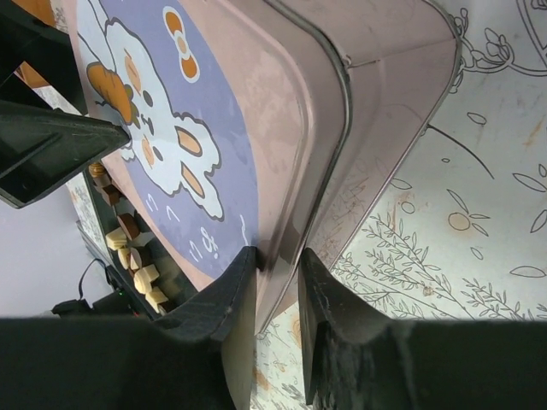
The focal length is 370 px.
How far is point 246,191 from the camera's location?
0.14 m

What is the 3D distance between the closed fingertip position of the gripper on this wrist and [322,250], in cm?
1.9

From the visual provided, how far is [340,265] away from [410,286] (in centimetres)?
4.4

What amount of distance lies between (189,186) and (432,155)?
0.11m

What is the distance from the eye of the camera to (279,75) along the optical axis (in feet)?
0.31

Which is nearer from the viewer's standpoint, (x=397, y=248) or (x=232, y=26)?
(x=232, y=26)

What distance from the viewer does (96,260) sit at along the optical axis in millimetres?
894

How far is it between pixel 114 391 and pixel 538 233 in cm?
14.2

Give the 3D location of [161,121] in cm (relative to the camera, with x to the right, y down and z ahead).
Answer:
(-5.2, -3.9, 17.4)

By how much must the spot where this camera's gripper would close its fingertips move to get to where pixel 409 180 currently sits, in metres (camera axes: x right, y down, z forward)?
(0.056, -0.030, 0.007)

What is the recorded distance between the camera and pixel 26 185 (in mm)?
230

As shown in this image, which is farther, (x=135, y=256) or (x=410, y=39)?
(x=135, y=256)

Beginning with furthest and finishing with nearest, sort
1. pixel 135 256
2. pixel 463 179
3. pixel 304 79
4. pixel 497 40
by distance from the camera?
pixel 135 256, pixel 463 179, pixel 497 40, pixel 304 79

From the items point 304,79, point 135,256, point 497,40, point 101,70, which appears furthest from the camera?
point 135,256

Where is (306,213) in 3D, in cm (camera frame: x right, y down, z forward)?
(1.1, 0.3, 12.0)

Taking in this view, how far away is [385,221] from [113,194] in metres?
0.41

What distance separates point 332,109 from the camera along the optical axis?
3.72 inches

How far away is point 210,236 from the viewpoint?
186mm

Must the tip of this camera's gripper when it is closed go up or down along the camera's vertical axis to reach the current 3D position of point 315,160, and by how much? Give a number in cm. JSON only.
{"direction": "up", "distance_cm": 3.2}

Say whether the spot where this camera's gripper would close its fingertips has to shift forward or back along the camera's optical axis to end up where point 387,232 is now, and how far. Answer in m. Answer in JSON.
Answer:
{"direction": "forward", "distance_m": 0.027}

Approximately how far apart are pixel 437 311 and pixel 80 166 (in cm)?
21.5

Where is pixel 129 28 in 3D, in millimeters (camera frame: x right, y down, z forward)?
(-62, -76, 159)

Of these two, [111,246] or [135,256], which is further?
[111,246]

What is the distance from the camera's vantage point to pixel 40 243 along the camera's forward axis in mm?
875

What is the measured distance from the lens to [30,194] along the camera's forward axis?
23.0cm

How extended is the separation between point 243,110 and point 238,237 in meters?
0.06

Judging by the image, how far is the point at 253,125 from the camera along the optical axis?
0.12 meters
